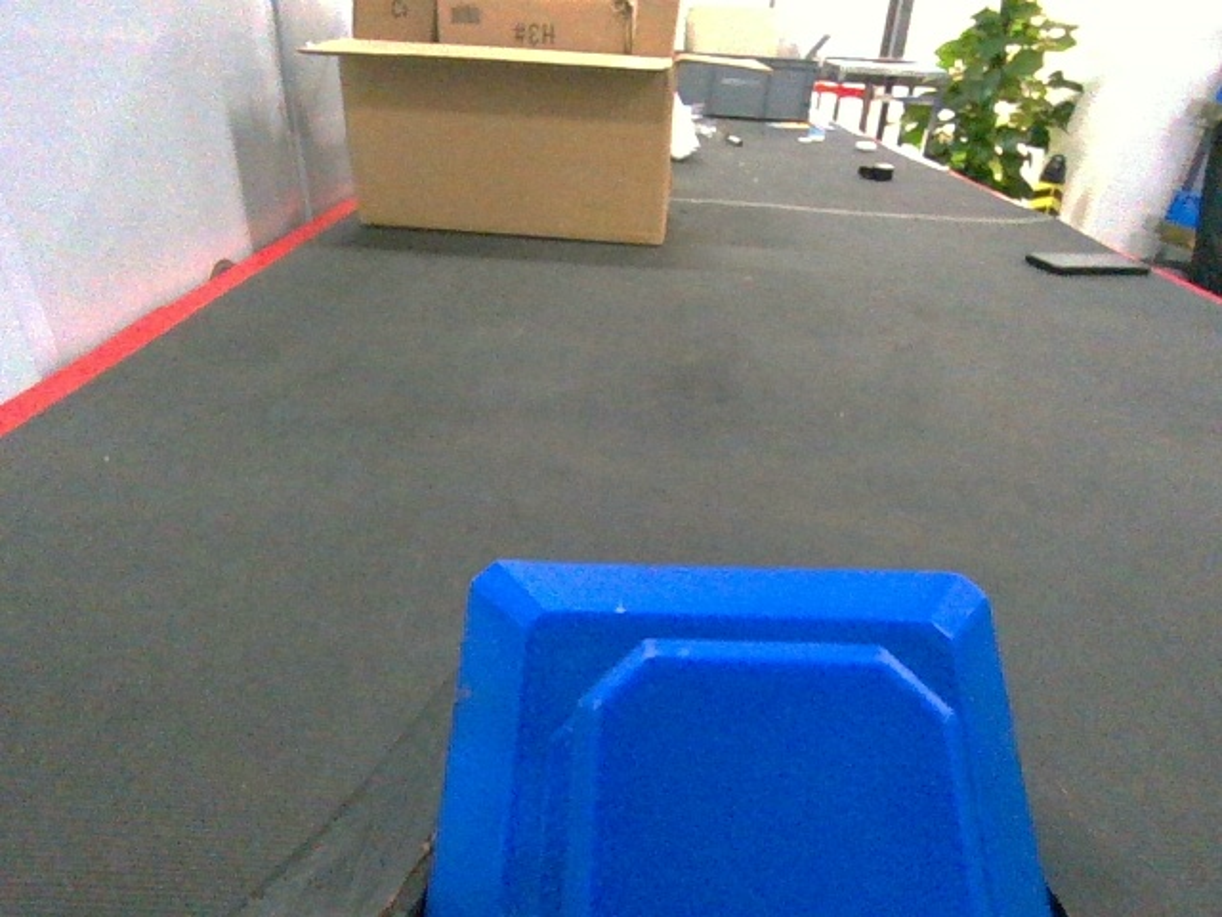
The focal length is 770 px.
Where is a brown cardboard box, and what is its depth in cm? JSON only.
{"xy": [545, 33], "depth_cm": 104.2}
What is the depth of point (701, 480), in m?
0.573
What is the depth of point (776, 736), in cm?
6.3
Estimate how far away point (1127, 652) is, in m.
0.432
